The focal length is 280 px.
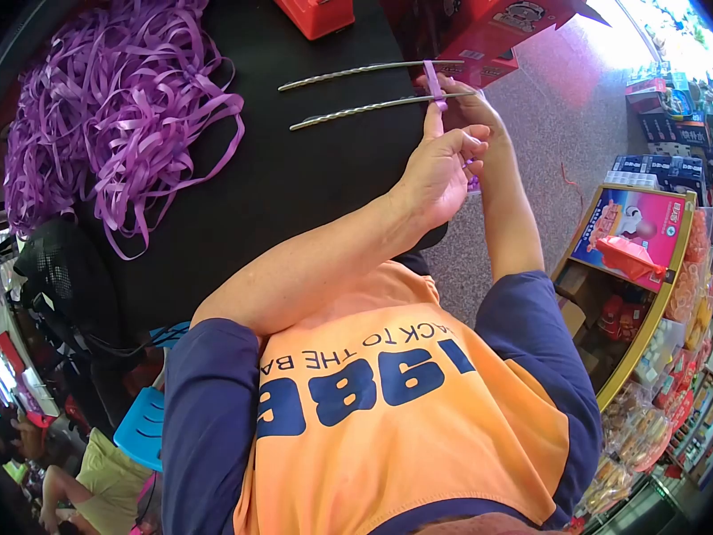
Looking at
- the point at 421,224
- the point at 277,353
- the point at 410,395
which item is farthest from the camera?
the point at 421,224

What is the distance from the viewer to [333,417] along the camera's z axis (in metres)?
0.177

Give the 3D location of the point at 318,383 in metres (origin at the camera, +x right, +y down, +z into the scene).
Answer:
(-0.031, 0.093, 0.205)

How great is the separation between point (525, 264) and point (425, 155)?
22.0 cm

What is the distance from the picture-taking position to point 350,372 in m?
0.210

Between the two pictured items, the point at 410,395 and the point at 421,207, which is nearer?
the point at 410,395

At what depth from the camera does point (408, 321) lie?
272 mm

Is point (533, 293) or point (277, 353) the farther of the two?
point (533, 293)

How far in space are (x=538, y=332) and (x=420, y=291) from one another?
0.207m

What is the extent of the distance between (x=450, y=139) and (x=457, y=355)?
19.7 centimetres

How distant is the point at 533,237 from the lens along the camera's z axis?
321 millimetres

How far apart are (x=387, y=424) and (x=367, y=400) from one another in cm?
2.4

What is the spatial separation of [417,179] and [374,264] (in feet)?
0.295

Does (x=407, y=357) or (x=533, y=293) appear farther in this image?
(x=533, y=293)

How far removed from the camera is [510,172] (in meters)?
0.316

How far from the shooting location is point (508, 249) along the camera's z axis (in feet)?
1.108

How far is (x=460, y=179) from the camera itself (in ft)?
0.892

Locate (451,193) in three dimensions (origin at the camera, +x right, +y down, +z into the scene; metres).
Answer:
(0.095, -0.074, 0.259)

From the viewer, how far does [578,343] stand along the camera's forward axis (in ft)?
3.559

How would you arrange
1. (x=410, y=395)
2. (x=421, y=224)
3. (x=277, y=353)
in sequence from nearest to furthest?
(x=410, y=395) < (x=277, y=353) < (x=421, y=224)

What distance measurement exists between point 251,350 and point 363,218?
0.524ft

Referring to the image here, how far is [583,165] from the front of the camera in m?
1.152

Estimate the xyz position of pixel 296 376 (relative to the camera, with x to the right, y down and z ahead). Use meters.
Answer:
(-0.048, 0.087, 0.204)
